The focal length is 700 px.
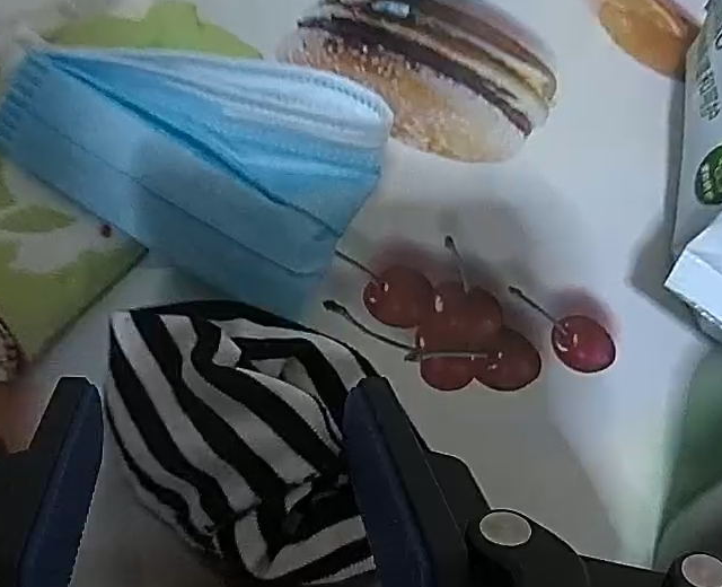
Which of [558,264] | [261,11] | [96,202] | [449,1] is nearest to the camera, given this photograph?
[96,202]

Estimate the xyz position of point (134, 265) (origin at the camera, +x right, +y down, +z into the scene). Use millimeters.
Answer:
(-56, -7, 168)

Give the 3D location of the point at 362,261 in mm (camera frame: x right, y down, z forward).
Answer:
(0, -8, 181)

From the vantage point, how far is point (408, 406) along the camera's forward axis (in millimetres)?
161

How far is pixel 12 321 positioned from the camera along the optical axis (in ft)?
0.429

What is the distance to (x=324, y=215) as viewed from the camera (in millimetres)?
150

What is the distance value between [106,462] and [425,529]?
8.3 centimetres

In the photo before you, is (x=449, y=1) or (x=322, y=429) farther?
(x=449, y=1)

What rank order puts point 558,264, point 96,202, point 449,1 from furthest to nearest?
point 449,1, point 558,264, point 96,202

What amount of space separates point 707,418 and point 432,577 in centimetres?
12.6

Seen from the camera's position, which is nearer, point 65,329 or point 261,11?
point 65,329

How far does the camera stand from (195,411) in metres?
0.126

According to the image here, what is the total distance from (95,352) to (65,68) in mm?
66

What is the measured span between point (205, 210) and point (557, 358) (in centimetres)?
9.6

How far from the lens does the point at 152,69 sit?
0.443ft

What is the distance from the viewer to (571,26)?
262mm

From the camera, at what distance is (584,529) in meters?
0.150

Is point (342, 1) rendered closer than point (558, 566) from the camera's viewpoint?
No

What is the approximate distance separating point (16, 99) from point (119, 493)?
87 mm

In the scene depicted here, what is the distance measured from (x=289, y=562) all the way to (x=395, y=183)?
4.51 inches

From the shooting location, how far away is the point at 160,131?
13.6cm

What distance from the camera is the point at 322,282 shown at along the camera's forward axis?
175 millimetres

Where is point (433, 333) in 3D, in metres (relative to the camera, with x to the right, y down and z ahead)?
(0.018, 0.010, 0.173)
